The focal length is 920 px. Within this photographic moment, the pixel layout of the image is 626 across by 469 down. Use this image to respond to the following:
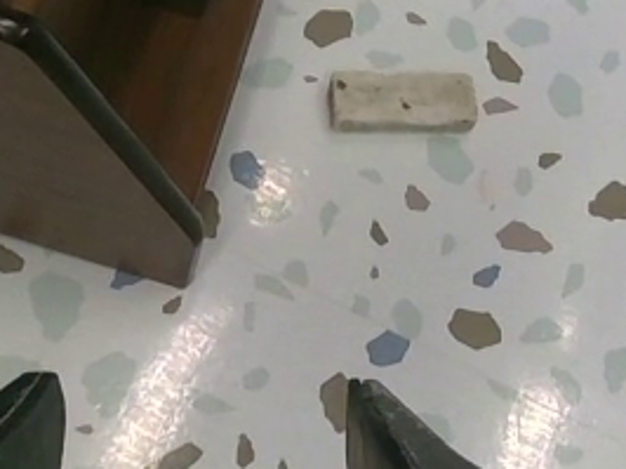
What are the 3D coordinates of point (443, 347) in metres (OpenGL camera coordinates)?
(0.045, -0.039, -0.323)

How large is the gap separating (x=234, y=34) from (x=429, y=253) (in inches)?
4.12

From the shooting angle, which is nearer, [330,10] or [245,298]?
[245,298]

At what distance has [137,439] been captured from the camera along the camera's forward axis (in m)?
0.294

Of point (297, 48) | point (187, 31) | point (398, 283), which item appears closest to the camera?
point (187, 31)

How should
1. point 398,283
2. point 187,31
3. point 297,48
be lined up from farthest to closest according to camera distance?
point 297,48 → point 398,283 → point 187,31

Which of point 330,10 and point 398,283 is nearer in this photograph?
point 398,283

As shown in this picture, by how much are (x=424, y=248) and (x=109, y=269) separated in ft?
0.370

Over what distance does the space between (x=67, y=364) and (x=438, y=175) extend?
5.97 inches

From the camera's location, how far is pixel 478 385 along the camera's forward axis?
1.051ft

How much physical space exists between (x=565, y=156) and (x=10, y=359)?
21.9 centimetres

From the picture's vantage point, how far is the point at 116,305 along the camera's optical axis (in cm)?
30.8

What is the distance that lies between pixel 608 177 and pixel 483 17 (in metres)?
0.081

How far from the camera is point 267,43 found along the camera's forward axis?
14.02 inches

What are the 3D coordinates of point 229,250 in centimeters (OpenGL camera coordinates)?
(-3.0, -0.6, -32.3)

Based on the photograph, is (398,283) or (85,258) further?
(398,283)

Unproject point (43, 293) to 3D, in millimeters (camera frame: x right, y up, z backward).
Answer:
(-91, -20, -305)

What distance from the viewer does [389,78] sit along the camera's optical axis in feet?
1.132

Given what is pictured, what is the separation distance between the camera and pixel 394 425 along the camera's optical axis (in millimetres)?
119

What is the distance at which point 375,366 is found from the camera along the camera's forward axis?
0.316 m

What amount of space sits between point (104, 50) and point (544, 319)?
7.04 inches

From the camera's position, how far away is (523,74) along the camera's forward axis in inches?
14.59

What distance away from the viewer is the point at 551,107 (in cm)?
36.7
